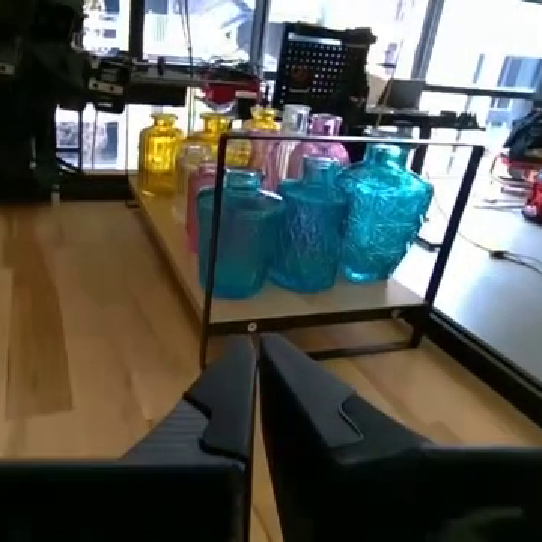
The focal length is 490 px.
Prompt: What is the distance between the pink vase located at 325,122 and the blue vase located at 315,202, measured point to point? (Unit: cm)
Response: 13.5cm

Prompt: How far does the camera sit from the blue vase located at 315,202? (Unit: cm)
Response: 38.5cm

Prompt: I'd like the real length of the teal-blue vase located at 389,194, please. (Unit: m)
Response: 0.116m

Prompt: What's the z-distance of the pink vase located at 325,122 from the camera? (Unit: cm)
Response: 48.0cm

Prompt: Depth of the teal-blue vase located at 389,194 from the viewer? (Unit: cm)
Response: 39.5cm

